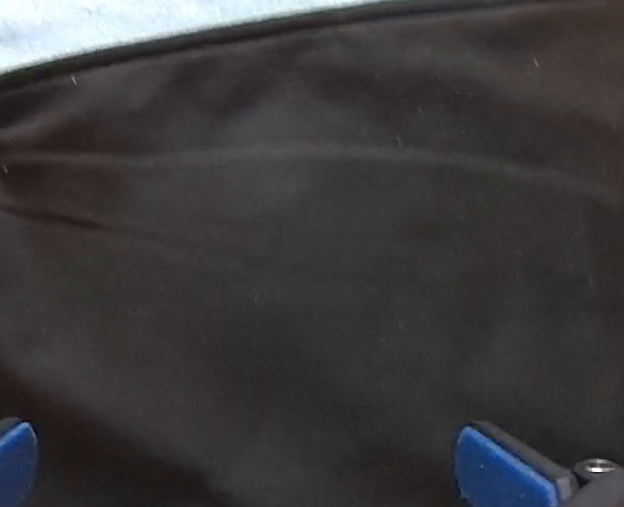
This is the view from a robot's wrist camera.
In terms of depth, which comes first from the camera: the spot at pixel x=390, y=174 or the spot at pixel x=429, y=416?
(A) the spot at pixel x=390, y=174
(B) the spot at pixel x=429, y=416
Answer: (B)
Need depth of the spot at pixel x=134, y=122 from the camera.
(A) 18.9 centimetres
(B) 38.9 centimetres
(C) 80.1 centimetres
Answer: (A)
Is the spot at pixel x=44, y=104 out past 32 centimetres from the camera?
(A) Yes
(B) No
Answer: (B)
